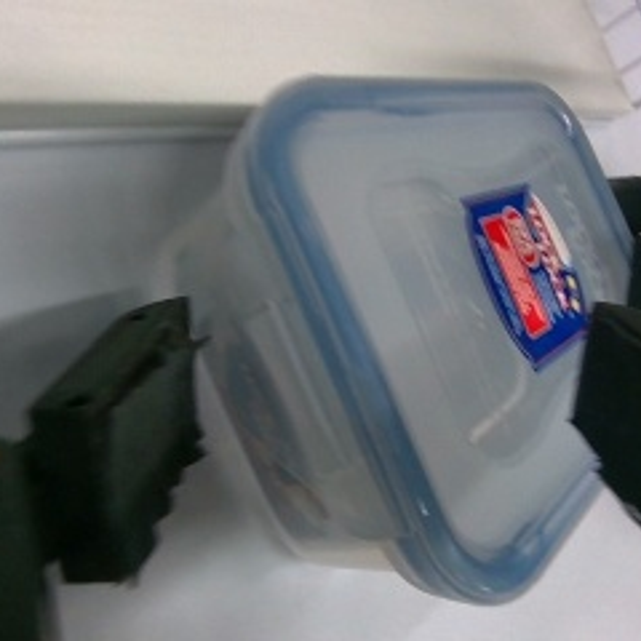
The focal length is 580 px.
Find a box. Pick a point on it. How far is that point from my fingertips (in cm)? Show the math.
Where the fingertips would meet: at (383, 359), depth ~ 11.4 cm
Box: at (409, 332), depth ~ 9.4 cm
Ahead = object depth - fingertip depth = 9.4 - 11.4 = -2.0 cm
Right of the fingertips ~ 0.3 cm
Down from the fingertips ~ -0.6 cm
Straight-line distance = sqrt(ahead**2 + right**2 + down**2) = sqrt((-2.0)**2 + 0.3**2 + (-0.6)**2) = 2.1 cm
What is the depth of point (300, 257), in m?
0.084
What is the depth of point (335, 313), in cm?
8.4
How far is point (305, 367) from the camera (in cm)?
8.7
